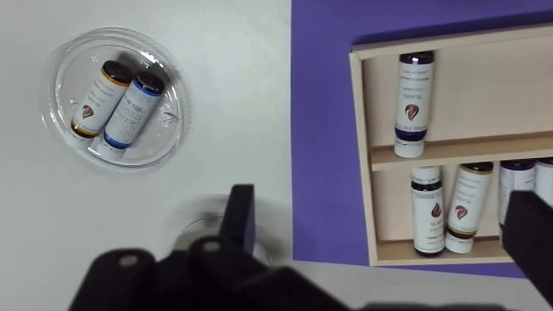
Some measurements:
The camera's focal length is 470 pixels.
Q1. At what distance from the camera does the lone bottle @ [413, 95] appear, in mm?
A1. Roughly 324 mm

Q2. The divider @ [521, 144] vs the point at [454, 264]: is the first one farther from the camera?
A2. No

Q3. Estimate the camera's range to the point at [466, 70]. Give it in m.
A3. Roughly 0.335 m

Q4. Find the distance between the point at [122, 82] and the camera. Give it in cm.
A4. Roughly 35.9 cm

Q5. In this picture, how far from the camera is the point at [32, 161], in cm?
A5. Roughly 42.9 cm

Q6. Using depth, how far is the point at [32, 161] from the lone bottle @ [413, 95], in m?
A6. Roughly 0.336 m

